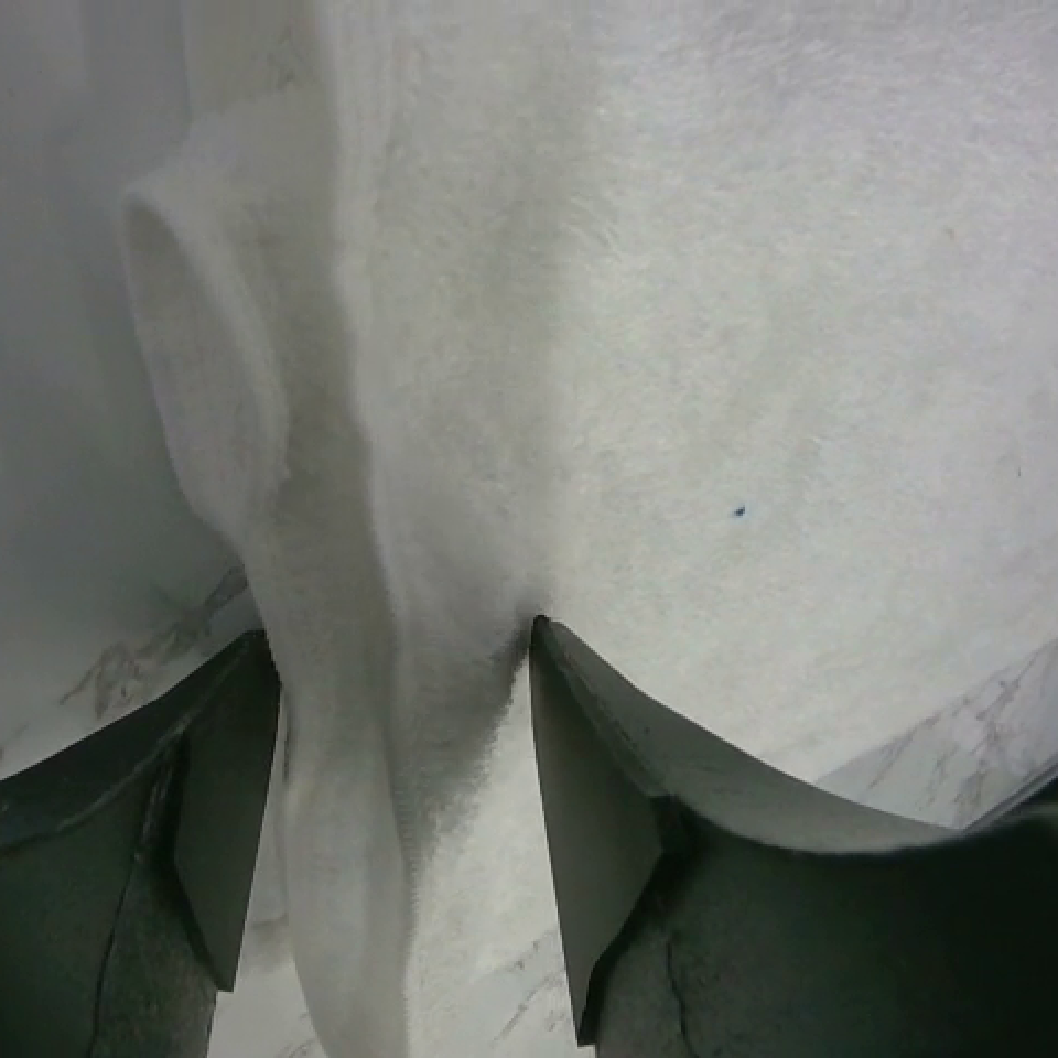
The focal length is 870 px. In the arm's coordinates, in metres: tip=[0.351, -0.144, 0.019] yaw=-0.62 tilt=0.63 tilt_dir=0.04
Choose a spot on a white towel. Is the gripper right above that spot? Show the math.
White towel: pixel (666, 325)
Going straight down, the gripper lands at: (397, 640)
Error right in the image ≈ 0.040 m
Error up in the image ≈ 0.052 m
Image right, in the arm's axes = (cos(yaw), sin(yaw)) = (cos(-0.62), sin(-0.62)) = (0.814, -0.581)
Image up, in the arm's axes = (-sin(yaw), cos(yaw)) = (0.581, 0.814)
Move = error right × image right + error up × image up = 0.040 × (0.814, -0.581) + 0.052 × (0.581, 0.814) = (0.063, 0.019) m
Goal = tip + move = (0.351, -0.144) + (0.063, 0.019) = (0.414, -0.125) m
Length of the move = √(0.063² + 0.019²) = 0.066 m
Lined up (within 0.02 m)? 0.066 ≥ 0.02, so no
